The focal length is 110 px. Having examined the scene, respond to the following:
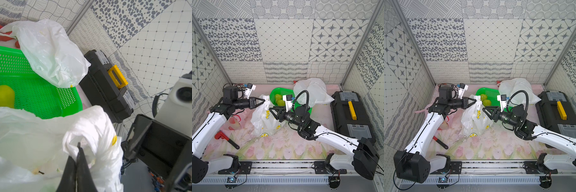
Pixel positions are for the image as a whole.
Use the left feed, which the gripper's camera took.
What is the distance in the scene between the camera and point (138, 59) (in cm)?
71.4

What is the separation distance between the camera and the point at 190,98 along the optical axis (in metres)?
0.173

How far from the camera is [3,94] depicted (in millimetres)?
245

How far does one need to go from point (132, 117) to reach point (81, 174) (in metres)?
0.837

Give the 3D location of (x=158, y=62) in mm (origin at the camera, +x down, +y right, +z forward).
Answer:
(-182, 346, 684)

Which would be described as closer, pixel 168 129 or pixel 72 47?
pixel 168 129

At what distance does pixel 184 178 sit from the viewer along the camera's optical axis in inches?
6.38

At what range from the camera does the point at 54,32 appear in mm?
428

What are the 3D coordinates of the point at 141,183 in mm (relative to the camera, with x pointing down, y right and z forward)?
(483, 255, 705)

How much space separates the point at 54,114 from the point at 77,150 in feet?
1.245

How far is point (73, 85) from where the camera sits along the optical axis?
0.440 m

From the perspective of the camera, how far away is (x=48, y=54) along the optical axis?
1.254 feet

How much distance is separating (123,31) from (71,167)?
0.761 meters

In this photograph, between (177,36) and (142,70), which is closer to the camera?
(177,36)

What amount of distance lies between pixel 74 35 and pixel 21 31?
1.745ft

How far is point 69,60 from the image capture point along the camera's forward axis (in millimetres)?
414

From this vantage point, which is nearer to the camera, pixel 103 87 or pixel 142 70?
pixel 103 87

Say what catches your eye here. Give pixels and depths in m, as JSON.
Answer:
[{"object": "green basket", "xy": [33, 92], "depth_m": 0.390}]
